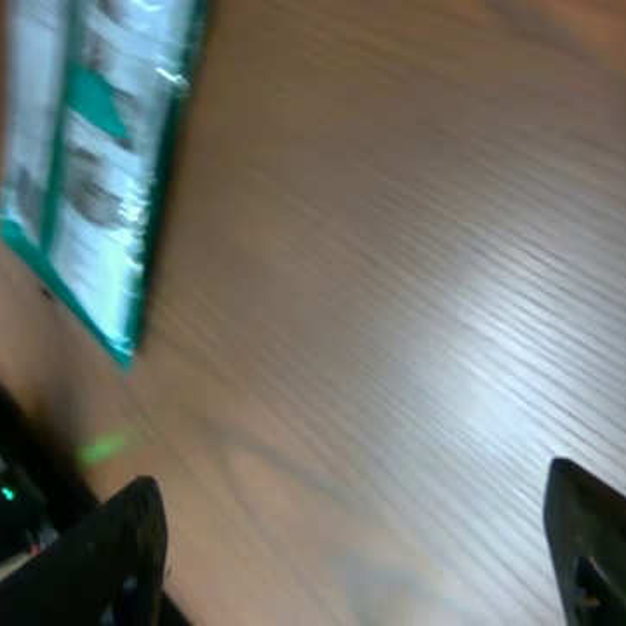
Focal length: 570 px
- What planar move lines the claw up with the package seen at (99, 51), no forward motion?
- I'd say 10.1 cm left and 7.2 cm up.
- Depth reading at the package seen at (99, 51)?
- Roughly 23.3 cm.
